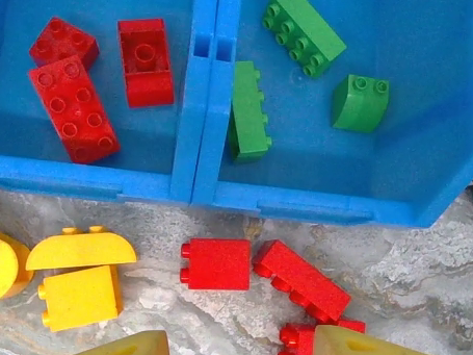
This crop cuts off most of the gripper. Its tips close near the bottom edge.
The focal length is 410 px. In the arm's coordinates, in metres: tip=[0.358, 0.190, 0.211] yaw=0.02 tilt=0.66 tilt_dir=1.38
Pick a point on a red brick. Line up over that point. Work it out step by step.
Red brick: at (215, 264)
Where the gripper would land: (198, 300)
Gap right in the picture ≈ 0.008 m
Gap up in the picture ≈ 0.023 m
Picture right, in the arm's axes = (cos(yaw), sin(yaw)) = (cos(0.02), sin(0.02)) = (1.000, 0.020)
Picture up, in the arm's axes = (-sin(yaw), cos(yaw)) = (-0.020, 1.000)
Move = gap right · picture right + gap up · picture up = 0.008 · (1.000, 0.020) + 0.023 · (-0.020, 1.000) = (0.008, 0.023) m
Goal = tip + move = (0.358, 0.190) + (0.008, 0.023) = (0.366, 0.213) m
Length of the move = √(0.008² + 0.023²) = 0.024 m
Lined up before the move (within 0.02 m)? 0.024 ≥ 0.02, so no
